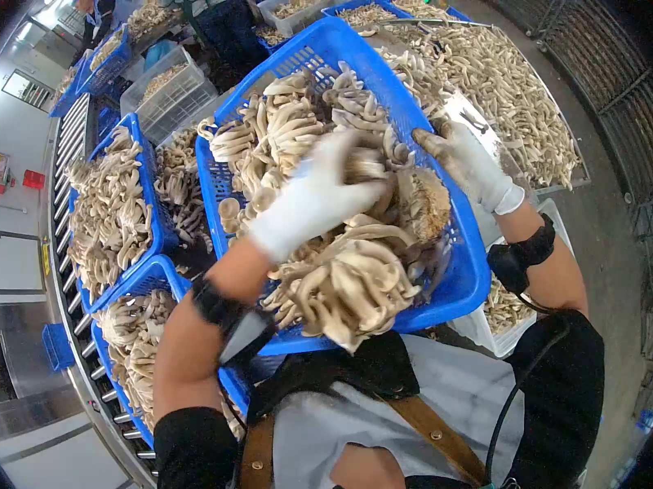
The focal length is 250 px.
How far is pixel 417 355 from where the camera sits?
24.0 cm

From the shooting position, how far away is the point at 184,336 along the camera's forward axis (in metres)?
0.211

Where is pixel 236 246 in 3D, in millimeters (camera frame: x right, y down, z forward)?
(-85, 2, 227)

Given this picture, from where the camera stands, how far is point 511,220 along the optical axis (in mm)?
246

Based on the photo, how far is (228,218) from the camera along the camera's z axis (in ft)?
1.164

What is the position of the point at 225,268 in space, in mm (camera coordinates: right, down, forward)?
(-96, 22, 224)

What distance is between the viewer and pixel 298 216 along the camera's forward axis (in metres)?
0.227

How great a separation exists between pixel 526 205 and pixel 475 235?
80 mm

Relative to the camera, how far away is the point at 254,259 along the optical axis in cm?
22.5

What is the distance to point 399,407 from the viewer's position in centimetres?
18.7

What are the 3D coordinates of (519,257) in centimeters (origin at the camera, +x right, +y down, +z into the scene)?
(23.8, 1.3, 24.0)

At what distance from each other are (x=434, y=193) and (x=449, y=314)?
15.6 centimetres

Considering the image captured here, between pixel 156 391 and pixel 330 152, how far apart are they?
307 mm

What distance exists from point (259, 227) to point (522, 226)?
0.299 metres

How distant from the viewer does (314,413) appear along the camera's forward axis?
0.211m

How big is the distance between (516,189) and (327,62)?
1.515ft

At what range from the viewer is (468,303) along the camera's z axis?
28.0cm
